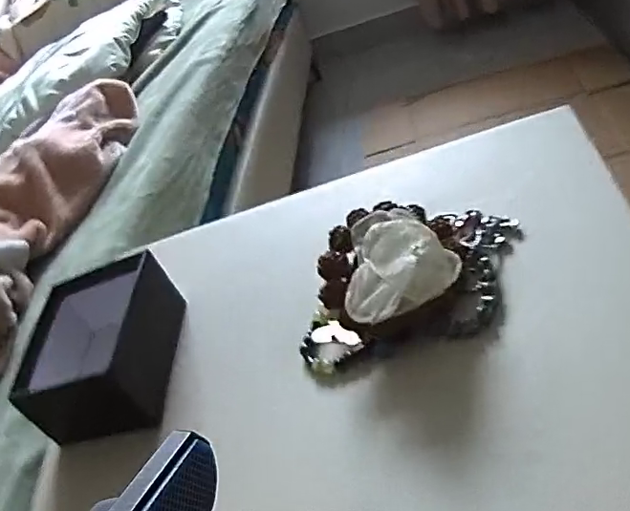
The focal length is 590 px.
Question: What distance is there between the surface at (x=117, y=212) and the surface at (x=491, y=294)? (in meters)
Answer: Close to 0.469 m.

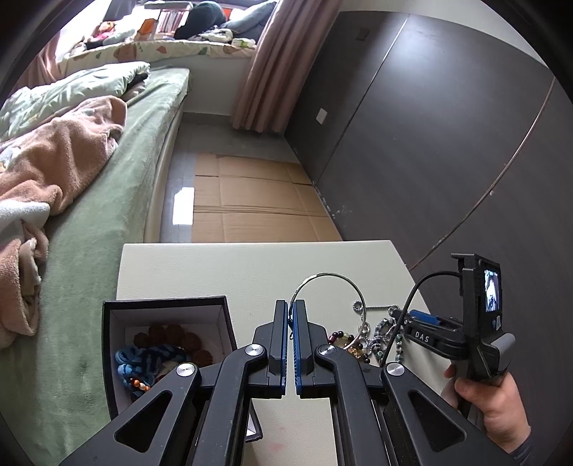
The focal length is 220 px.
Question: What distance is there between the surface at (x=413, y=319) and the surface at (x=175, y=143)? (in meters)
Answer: Close to 1.436 m.

